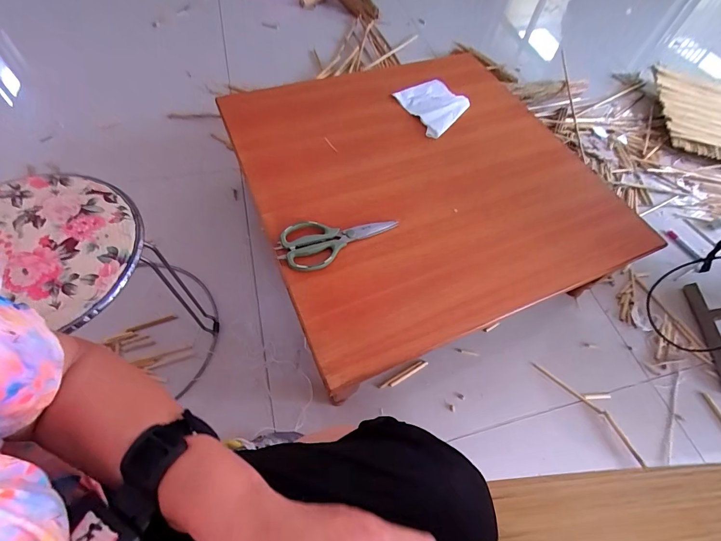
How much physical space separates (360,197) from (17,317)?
542 millimetres

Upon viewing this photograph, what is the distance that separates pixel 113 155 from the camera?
3.893 feet

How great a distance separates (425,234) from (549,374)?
0.429 m

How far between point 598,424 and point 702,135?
1153 millimetres

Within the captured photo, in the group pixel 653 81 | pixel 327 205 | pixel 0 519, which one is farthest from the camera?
pixel 653 81

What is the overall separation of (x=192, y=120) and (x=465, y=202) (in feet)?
2.916

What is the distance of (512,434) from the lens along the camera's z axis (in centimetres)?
70.7

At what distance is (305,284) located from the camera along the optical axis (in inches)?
22.75

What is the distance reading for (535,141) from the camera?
0.821 metres

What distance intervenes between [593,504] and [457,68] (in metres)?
0.979

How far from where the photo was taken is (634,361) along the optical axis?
80.5 cm

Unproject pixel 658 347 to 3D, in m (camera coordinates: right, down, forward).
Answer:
(0.688, 0.177, 0.823)

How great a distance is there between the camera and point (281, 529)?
20.3cm

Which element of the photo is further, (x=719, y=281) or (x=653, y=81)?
(x=653, y=81)

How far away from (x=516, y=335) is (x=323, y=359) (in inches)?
20.31

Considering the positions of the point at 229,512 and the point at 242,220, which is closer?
the point at 229,512

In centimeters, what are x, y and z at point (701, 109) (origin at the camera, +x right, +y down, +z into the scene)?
(121.4, -57.3, 126.8)

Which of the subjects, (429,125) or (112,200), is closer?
(112,200)

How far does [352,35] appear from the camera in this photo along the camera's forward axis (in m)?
1.792

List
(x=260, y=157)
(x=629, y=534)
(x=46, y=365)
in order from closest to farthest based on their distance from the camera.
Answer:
(x=46, y=365)
(x=629, y=534)
(x=260, y=157)

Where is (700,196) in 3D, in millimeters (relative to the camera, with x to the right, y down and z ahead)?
(1072, -234, 1126)

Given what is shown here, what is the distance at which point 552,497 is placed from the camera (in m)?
0.474

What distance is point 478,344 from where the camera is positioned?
798 mm
